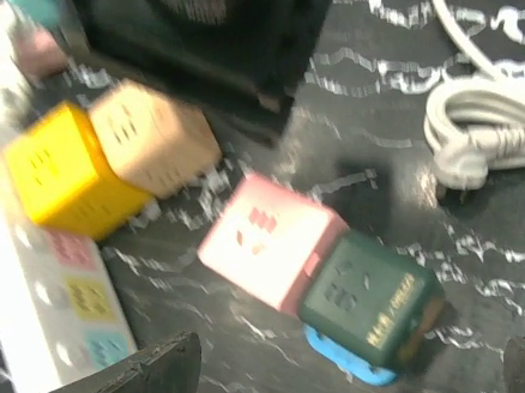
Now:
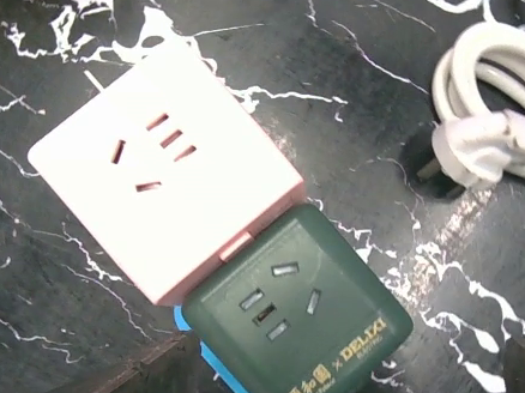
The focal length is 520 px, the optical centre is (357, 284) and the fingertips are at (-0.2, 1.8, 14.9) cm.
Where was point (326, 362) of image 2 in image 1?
[383, 310]
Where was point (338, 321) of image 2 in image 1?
[384, 287]
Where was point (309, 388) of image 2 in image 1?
[379, 331]
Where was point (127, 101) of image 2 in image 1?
[235, 211]
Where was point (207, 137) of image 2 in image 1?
[278, 211]
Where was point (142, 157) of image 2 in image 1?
[251, 236]
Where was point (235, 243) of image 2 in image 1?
[312, 263]
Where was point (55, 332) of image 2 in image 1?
[246, 380]
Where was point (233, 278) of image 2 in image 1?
[319, 284]
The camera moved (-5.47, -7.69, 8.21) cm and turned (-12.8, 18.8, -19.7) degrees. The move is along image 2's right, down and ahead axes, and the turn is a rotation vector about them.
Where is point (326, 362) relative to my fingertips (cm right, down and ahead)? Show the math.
Same point in image 1: (383, 310)
Lens distortion: small
Corrected for the turn = (383, 310) rotated by (12.8, -18.8, 19.7) degrees = (220, 170)
Shift in y = 170 − 362 = -192 px
Pixels from centre = 170 − 284 = -114 px
Depth = (focal length × move down − pixels from centre × move ahead) ÷ shift = (520 × (-7.69) − (-114) × 8.21) ÷ (-192) = (-3998.8 − (-935.94)) ÷ (-192) = -3062.86 ÷ (-192) = 16.0 cm
Right of the camera = (x − centre x) × depth ÷ focal length = (326 − 357) × 16.0 ÷ 520 = -1.0 cm
Down from the camera = (y − centre y) × depth ÷ focal length = (362 − 284) × 16.0 ÷ 520 = 2.4 cm
Offset = (right, down, depth) − fingertips = (-1.0, 2.4, 16.0) − (-0.2, 1.8, 14.9) = (-0.8, 0.6, 1.1) cm
If I closed now, would that point be between the fingertips? maybe
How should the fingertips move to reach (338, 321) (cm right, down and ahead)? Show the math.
Same point in image 1: (384, 287)
Lens distortion: small
Corrected for the turn = (384, 287) rotated by (12.8, -18.8, 19.7) degrees = (229, 147)
Shift in y = 147 − 321 = -174 px
Pixels from centre = 147 − 284 = -137 px
Depth = (focal length × move down − pixels from centre × move ahead) ÷ shift = (520 × (-7.69) − (-137) × 8.21) ÷ (-174) = (-3998.8 − (-1124.77)) ÷ (-174) = -2874.03 ÷ (-174) = 16.5 cm
Right of the camera = (x − centre x) × depth ÷ focal length = (338 − 357) × 16.5 ÷ 520 = -0.6 cm
Down from the camera = (y − centre y) × depth ÷ focal length = (321 − 284) × 16.5 ÷ 520 = 1.2 cm
Offset = (right, down, depth) − fingertips = (-0.6, 1.2, 16.5) − (-0.2, 1.8, 14.9) = (-0.4, -0.6, 1.6) cm
If I closed now, would that point be between the fingertips? maybe
